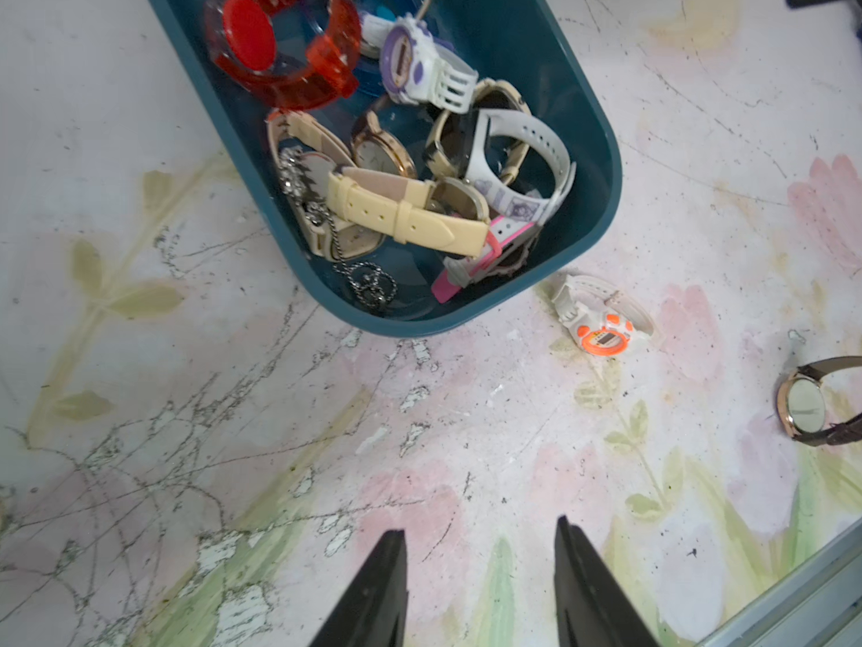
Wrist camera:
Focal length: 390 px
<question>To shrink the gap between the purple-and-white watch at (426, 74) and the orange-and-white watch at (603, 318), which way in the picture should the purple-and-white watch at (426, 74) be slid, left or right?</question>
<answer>right</answer>
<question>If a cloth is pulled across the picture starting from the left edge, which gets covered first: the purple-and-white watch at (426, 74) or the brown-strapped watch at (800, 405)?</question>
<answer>the purple-and-white watch</answer>
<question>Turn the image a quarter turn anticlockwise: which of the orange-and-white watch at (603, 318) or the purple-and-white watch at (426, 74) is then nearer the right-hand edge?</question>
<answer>the orange-and-white watch</answer>
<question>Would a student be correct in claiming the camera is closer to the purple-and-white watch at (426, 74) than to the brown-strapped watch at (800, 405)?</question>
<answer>yes</answer>
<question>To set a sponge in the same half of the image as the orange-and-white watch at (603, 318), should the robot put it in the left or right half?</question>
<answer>right</answer>
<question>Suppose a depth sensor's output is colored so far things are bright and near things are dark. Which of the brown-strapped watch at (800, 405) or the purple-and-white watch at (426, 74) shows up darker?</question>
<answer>the purple-and-white watch</answer>
